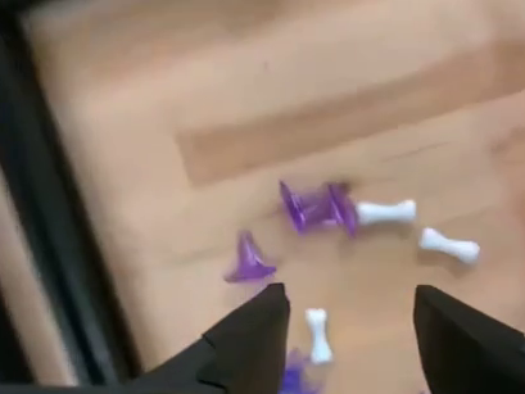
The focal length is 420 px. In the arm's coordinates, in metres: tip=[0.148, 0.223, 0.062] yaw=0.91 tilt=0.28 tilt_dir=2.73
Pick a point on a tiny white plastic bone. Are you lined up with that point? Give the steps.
Tiny white plastic bone: pixel (313, 315)
Spot straight below the gripper: (354, 264)
Gap right in the image: about -0.018 m
Gap up in the image: about -0.023 m
Image right, in the arm's axes = (cos(yaw), sin(yaw)) = (cos(0.91), sin(0.91)) = (0.614, 0.790)
Image up, in the arm's axes = (-sin(yaw), cos(yaw)) = (-0.790, 0.614)
Move = gap right * image right + gap up * image up = -0.018 * (0.614, 0.790) + (-0.023) * (-0.790, 0.614) = (0.007, -0.028) m
Goal = tip + move = (0.148, 0.223) + (0.007, -0.028) = (0.155, 0.195) m
Distance to move = sqrt(0.007^2 + (-0.028)^2) = 0.029 m
Lined up (within 0.02 m)? 0.029 >= 0.02, so no
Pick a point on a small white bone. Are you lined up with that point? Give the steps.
Small white bone: pixel (374, 212)
Spot straight below the gripper: (354, 264)
Gap right in the image: about 0.009 m
Gap up in the image: about 0.023 m
Image right, in the arm's axes = (cos(yaw), sin(yaw)) = (cos(0.91), sin(0.91)) = (0.614, 0.790)
Image up, in the arm's axes = (-sin(yaw), cos(yaw)) = (-0.790, 0.614)
Move = gap right * image right + gap up * image up = 0.009 * (0.614, 0.790) + 0.023 * (-0.790, 0.614) = (-0.013, 0.021) m
Goal = tip + move = (0.148, 0.223) + (-0.013, 0.021) = (0.135, 0.244) m
Distance to move = sqrt((-0.013)^2 + 0.021^2) = 0.025 m
Lined up (within 0.02 m)? 0.025 >= 0.02, so no
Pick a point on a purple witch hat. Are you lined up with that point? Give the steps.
Purple witch hat: pixel (252, 270)
Spot straight below the gripper: (354, 264)
Gap right in the image: about -0.045 m
Gap up in the image: about -0.002 m
Image right, in the arm's axes = (cos(yaw), sin(yaw)) = (cos(0.91), sin(0.91)) = (0.614, 0.790)
Image up, in the arm's axes = (-sin(yaw), cos(yaw)) = (-0.790, 0.614)
Move = gap right * image right + gap up * image up = -0.045 * (0.614, 0.790) + (-0.002) * (-0.790, 0.614) = (-0.026, -0.037) m
Goal = tip + move = (0.148, 0.223) + (-0.026, -0.037) = (0.122, 0.186) m
Distance to move = sqrt((-0.026)^2 + (-0.037)^2) = 0.045 m
Lined up (within 0.02 m)? 0.045 >= 0.02, so no
